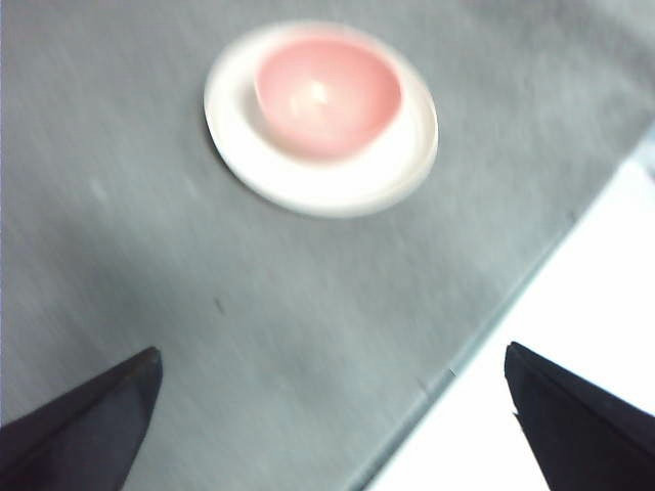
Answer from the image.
* **the bowl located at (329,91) depth along approach from the gripper tips:** 351 mm
* **the bowl up/down offset (gripper frame):** Up by 54 mm
* **sideways move to the bowl:** Left by 7 mm
